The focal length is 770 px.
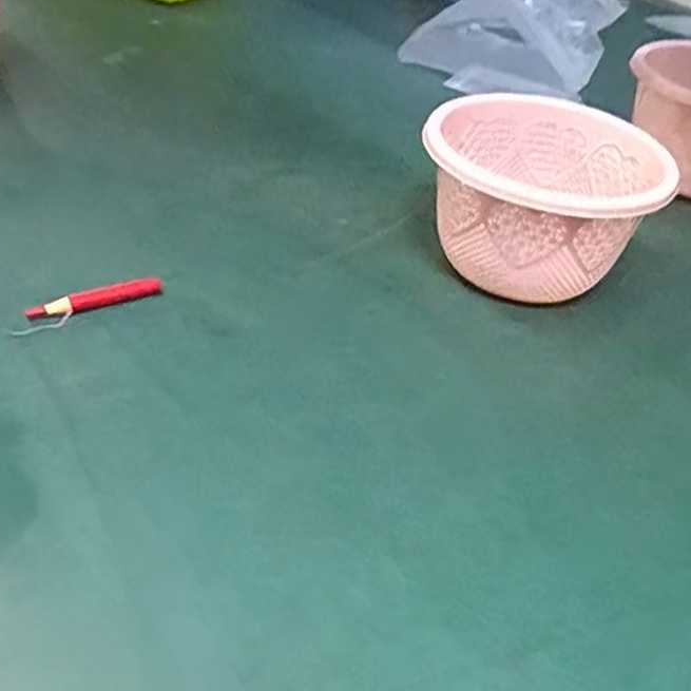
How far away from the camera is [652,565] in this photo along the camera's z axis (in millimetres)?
333

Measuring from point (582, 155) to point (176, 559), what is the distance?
1.242ft

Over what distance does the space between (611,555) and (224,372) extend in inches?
8.32

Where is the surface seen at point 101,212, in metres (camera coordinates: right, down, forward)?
(-0.154, -0.084, 0.499)

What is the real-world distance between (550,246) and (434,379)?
4.14 inches

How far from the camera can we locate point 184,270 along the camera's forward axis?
482mm

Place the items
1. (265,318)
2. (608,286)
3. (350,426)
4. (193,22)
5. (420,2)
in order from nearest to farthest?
(350,426), (265,318), (608,286), (193,22), (420,2)

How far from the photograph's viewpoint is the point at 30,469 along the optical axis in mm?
342

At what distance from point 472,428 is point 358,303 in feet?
0.40

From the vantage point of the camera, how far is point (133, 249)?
0.48m

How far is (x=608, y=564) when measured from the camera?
330mm

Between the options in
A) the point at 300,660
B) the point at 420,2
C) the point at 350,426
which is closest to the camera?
the point at 300,660

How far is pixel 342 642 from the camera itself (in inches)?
11.38

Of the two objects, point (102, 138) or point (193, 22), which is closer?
point (102, 138)

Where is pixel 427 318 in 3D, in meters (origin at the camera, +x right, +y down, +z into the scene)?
(0.049, -0.016, 0.460)

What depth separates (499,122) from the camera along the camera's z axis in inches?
20.40

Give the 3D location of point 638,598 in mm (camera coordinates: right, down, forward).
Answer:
(125, 108, 319)

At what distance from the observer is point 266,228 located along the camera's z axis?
0.53 meters

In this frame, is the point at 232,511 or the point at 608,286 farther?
the point at 608,286

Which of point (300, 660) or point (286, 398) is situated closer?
point (300, 660)

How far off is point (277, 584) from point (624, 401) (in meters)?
0.23

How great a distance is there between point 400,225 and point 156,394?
240 millimetres

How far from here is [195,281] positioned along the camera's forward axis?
1.560ft
